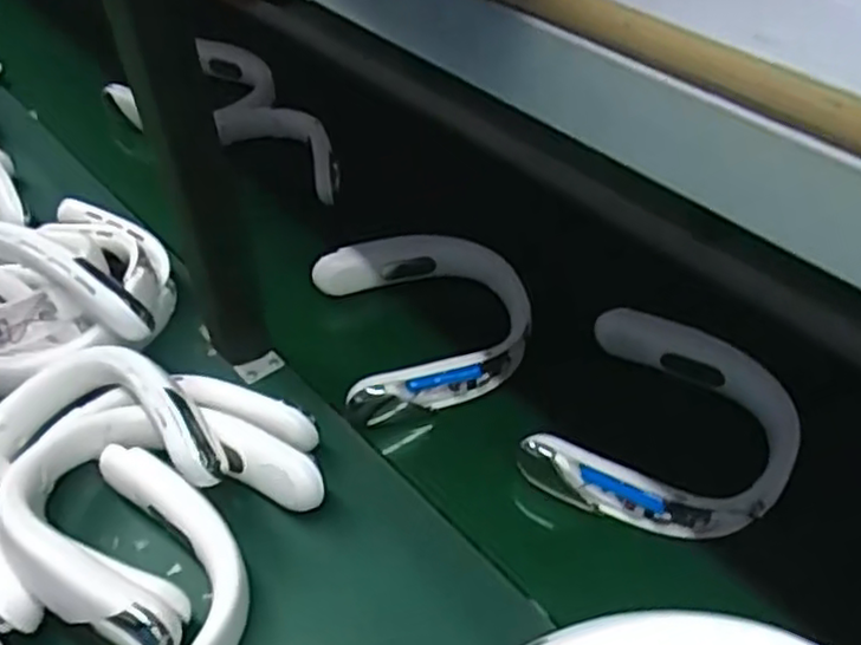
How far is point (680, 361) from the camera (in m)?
0.65
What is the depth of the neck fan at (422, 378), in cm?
79.8
